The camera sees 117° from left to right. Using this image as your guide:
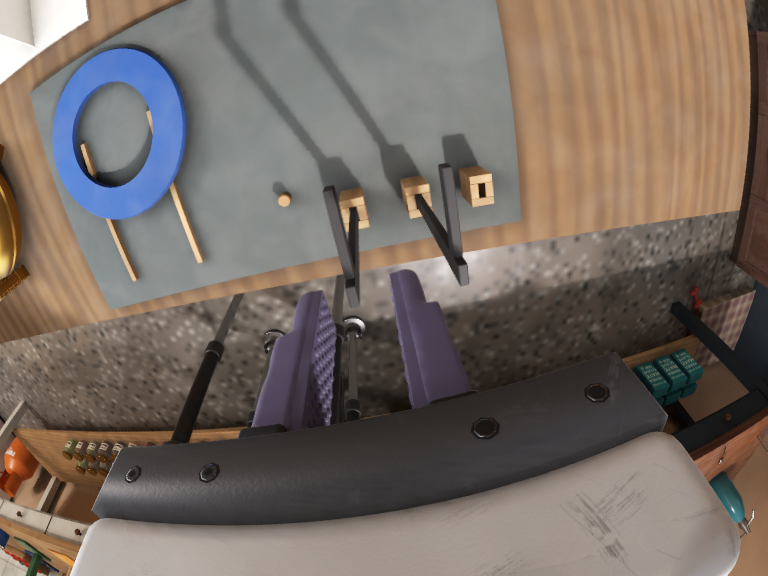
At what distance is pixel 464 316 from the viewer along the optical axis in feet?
4.669

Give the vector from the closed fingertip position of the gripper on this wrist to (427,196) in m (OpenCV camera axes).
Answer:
(0.045, -0.082, 0.152)

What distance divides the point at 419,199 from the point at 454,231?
11.8 centimetres

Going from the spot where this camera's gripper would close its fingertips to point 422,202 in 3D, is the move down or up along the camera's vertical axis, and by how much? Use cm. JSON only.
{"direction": "up", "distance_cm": 7.0}

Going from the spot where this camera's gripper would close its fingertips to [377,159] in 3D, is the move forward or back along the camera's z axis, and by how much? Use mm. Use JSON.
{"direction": "forward", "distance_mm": 167}

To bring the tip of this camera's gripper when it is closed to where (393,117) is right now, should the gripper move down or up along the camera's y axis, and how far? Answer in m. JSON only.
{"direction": "up", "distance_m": 0.153}

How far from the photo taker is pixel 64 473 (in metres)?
1.580

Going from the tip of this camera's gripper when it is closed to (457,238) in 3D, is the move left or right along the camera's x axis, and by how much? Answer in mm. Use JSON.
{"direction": "right", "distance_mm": 45}

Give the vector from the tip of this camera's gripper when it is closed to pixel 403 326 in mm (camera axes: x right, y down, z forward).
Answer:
(15, 6, -40)

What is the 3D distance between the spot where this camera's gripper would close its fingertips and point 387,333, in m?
1.294

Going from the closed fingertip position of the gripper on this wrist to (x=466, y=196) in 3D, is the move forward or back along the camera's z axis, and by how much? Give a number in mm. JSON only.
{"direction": "forward", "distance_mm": 171}

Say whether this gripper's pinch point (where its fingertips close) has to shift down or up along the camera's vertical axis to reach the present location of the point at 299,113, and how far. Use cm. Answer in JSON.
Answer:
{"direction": "up", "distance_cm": 15.6}

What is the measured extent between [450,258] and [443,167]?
5.1cm

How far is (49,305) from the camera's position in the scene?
371 mm

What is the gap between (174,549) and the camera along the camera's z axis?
43 millimetres

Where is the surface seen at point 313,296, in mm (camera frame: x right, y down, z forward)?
(-27, 3, 144)

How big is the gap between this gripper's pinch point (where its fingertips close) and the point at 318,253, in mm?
218

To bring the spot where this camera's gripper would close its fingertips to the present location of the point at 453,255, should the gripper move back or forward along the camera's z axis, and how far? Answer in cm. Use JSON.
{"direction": "forward", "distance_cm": 3.1}

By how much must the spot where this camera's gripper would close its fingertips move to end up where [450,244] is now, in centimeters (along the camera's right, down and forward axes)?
(4.2, -2.7, 3.2)
